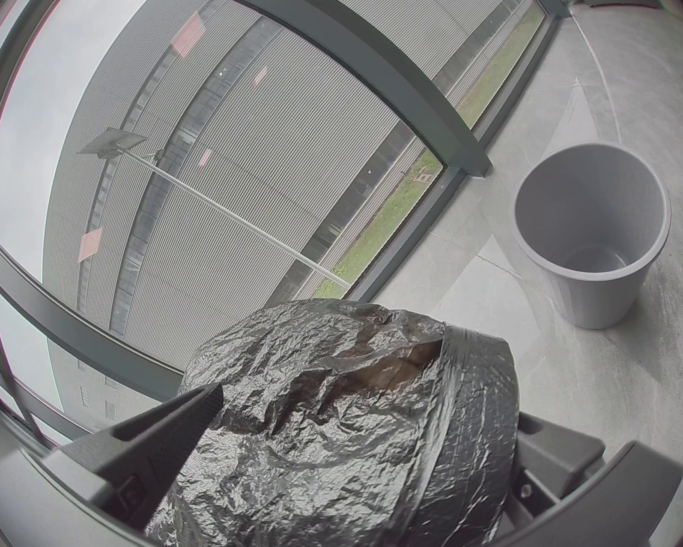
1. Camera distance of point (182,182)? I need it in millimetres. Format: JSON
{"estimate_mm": 573}
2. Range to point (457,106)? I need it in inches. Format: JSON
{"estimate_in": 26.2}
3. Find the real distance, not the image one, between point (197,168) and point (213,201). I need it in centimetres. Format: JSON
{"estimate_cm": 12.0}
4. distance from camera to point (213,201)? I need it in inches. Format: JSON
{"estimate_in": 24.4}
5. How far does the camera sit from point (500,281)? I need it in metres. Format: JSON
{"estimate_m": 0.487}
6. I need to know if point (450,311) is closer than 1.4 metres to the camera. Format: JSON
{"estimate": true}
